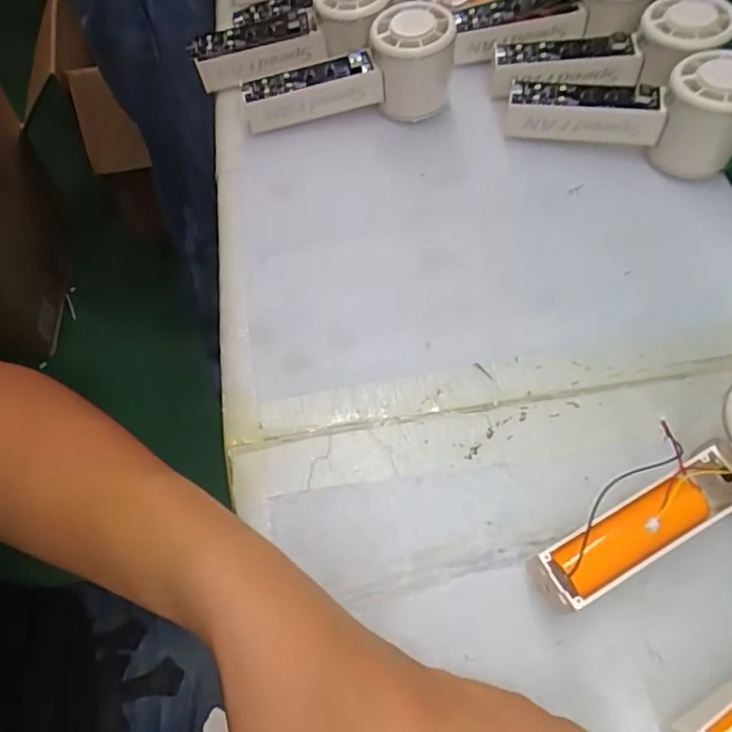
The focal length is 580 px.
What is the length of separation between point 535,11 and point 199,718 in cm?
56.5

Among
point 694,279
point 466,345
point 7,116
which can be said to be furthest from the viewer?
point 7,116

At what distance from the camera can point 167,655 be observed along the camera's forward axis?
1.341ft

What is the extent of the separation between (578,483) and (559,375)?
2.49 inches

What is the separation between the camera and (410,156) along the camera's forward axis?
41.3 centimetres

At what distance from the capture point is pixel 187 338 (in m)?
1.106

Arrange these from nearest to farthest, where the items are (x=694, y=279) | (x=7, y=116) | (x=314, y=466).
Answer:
(x=314, y=466) → (x=694, y=279) → (x=7, y=116)

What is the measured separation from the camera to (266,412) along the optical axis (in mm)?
318

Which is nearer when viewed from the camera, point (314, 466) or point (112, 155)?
point (314, 466)

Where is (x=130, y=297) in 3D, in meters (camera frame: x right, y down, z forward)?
(-0.496, -0.146, 1.185)

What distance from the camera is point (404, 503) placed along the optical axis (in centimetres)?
29.7

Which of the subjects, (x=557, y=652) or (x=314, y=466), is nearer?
(x=557, y=652)

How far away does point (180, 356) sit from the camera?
111.2cm

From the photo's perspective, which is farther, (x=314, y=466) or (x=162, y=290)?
(x=162, y=290)

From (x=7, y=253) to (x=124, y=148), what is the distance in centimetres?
31.7

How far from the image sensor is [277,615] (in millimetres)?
201

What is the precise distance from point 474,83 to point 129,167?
30.71 inches

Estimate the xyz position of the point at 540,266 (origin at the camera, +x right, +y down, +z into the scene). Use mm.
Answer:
(108, -63, 375)

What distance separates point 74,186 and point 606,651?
1175 mm

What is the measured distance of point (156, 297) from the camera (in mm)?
1153

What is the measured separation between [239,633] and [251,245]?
0.246 metres

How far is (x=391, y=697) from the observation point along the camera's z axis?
7.82 inches

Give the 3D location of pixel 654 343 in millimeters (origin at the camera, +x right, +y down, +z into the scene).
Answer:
(165, -14, 351)
